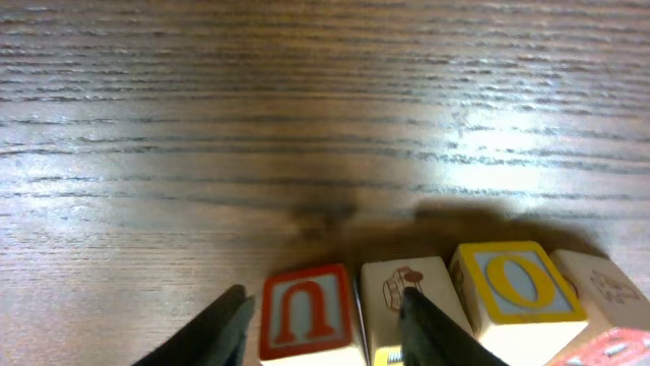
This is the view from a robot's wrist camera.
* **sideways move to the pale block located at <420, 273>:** 3.3 cm to the right
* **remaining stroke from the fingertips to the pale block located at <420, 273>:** 1.5 cm
